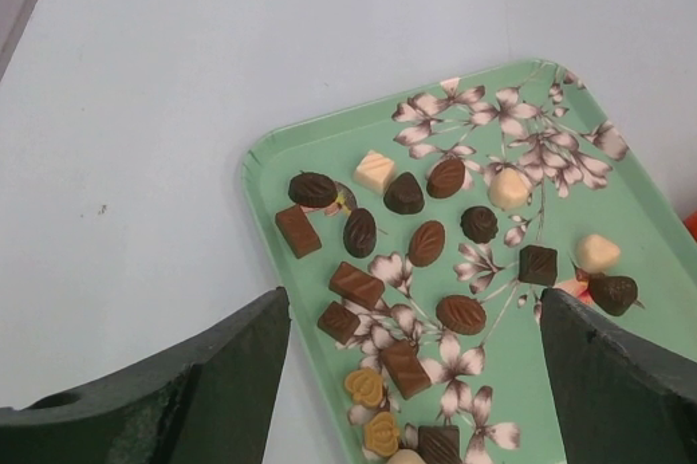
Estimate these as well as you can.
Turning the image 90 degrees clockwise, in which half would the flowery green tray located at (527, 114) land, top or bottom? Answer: bottom
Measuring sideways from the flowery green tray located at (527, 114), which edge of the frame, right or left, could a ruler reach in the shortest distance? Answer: right
